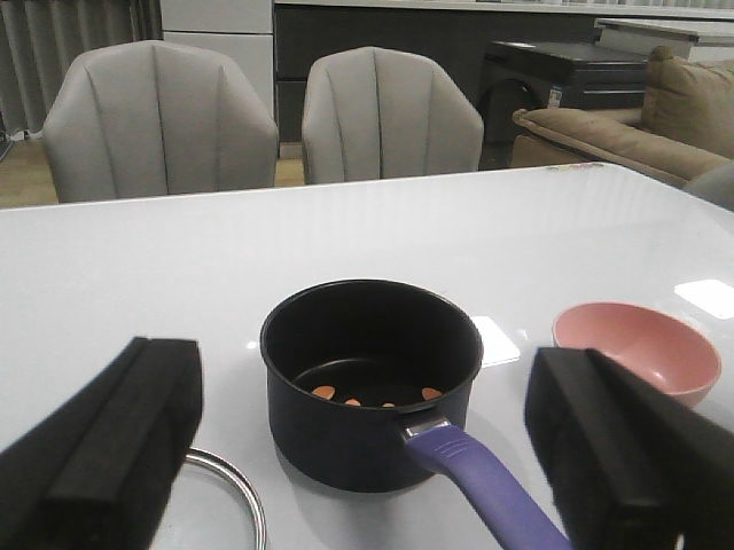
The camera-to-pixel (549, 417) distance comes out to 9.7 centimeters.
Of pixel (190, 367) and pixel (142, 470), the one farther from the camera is pixel (190, 367).
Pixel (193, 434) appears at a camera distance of 10.0 centimeters.
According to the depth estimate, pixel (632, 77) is 198.5 centimeters from the camera.
